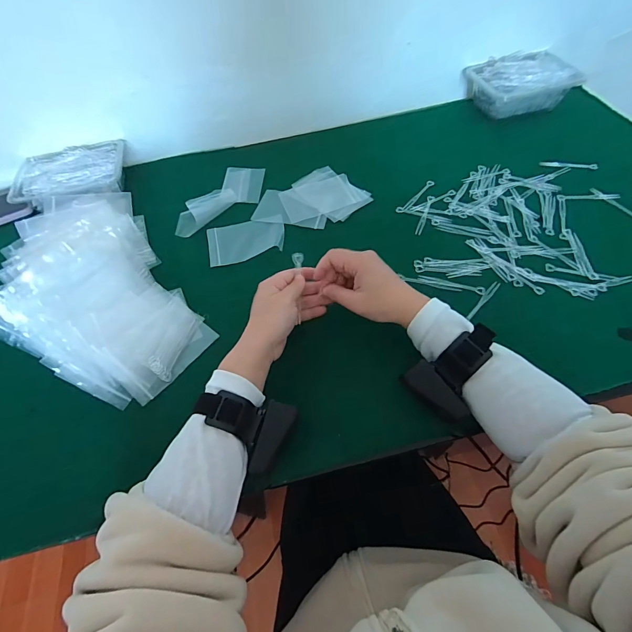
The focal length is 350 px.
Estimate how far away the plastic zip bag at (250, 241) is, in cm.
54.2
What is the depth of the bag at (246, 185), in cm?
61.7
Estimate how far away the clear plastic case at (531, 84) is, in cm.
66.8
